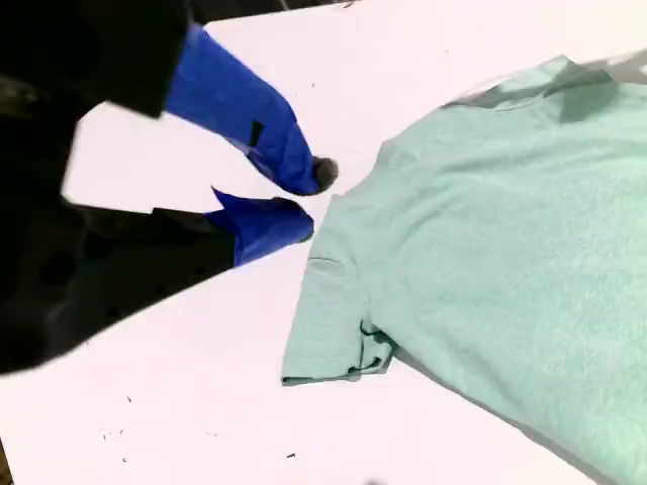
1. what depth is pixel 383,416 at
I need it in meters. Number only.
0.196
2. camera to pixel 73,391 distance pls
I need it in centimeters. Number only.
30.8
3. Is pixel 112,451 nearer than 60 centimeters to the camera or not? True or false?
true
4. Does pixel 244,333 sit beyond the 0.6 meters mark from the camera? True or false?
false
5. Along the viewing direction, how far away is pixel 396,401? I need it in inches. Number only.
7.8
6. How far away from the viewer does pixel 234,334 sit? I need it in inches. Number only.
10.5
